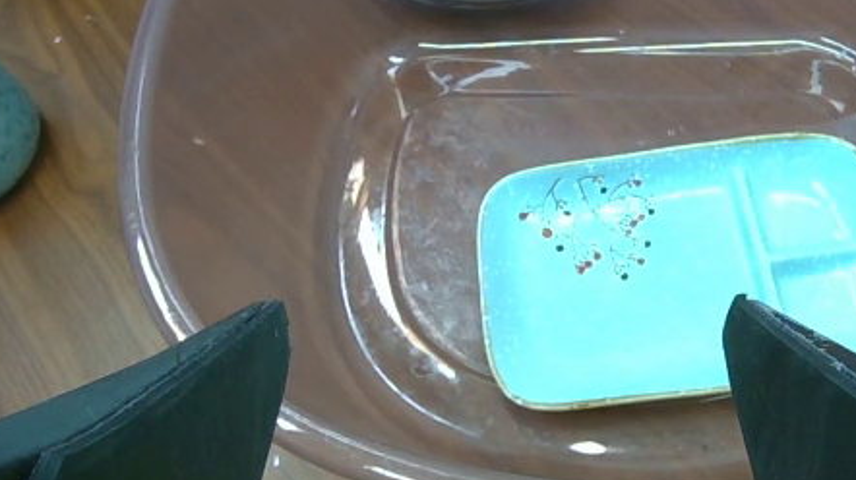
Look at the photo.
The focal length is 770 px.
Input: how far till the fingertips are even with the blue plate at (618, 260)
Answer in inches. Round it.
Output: Roughly 7 in ahead of the tips.
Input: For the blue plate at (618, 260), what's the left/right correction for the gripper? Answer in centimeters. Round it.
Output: 6 cm right or so.
